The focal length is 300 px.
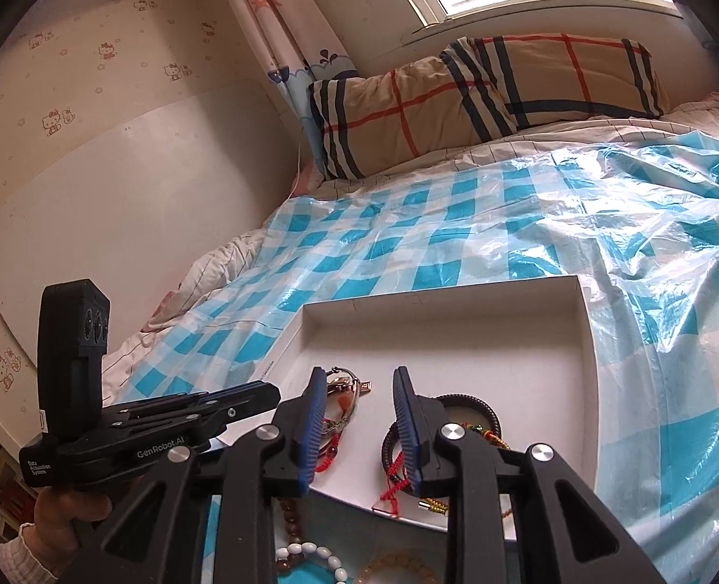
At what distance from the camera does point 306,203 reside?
0.80 meters

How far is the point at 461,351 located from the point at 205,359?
0.37m

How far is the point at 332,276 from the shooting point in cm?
48.8

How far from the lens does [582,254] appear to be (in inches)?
9.01

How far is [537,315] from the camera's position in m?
0.21

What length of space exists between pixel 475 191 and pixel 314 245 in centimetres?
35.5

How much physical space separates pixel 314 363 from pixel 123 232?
0.79 metres

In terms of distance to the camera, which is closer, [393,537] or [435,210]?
[393,537]

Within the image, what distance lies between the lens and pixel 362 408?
9.04 inches

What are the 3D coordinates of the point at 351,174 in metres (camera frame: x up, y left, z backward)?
(0.399, 0.029, -0.949)

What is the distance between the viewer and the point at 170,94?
753mm

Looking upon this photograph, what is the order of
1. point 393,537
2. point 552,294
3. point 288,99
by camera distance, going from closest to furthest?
point 393,537, point 552,294, point 288,99

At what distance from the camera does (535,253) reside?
0.906 feet

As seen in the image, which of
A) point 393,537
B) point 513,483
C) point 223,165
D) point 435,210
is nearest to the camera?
point 513,483

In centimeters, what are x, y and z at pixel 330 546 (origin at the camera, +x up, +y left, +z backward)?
(-16.4, 1.9, -13.8)

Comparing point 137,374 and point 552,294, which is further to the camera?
point 137,374

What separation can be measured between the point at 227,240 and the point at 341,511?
987 millimetres

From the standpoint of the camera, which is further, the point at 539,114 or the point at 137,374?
the point at 539,114

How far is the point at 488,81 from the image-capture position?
643mm

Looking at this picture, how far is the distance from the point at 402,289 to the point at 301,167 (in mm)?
1117

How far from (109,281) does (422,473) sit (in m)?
0.92

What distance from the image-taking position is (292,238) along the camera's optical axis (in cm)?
76.1

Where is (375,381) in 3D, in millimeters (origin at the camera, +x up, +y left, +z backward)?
(-77, -13, -247)
